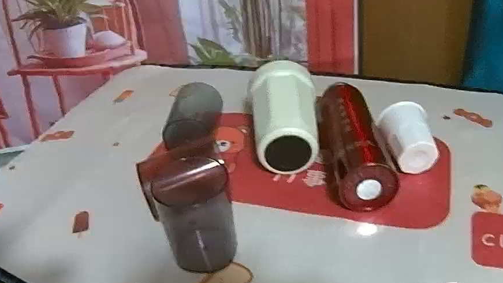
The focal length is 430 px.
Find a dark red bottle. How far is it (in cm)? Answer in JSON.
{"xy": [362, 172], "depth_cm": 40.4}
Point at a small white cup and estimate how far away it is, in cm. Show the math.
Position in the image: (401, 123)
Opposite edges: (393, 103), (427, 170)
Size in the image = √((427 − 393)² + (170 − 103)²) = 75 px
Actual size ≈ 8.5 cm
Depth = focal length × actual size ÷ size in the image = 430 × 8.5 ÷ 75 = 48.7 cm
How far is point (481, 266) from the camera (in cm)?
36.2
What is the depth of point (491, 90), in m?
0.61
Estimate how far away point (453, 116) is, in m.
0.56
